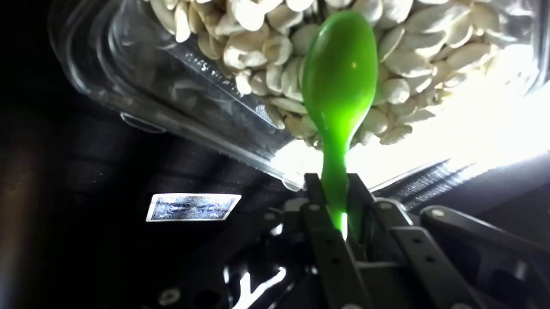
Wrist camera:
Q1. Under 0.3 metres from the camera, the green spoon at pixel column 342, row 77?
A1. yes

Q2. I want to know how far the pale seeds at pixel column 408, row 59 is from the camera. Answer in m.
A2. ~0.152 metres

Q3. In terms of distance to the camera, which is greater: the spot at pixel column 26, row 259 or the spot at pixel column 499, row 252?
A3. the spot at pixel column 26, row 259

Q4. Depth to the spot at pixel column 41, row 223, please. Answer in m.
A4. ~0.302 metres

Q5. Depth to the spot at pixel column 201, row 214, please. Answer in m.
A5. ~0.358 metres

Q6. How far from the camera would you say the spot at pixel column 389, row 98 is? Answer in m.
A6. ~0.165 metres

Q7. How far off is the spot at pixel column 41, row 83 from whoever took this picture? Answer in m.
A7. ~0.176 metres

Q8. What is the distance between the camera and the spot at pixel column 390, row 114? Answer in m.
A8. ~0.176 metres

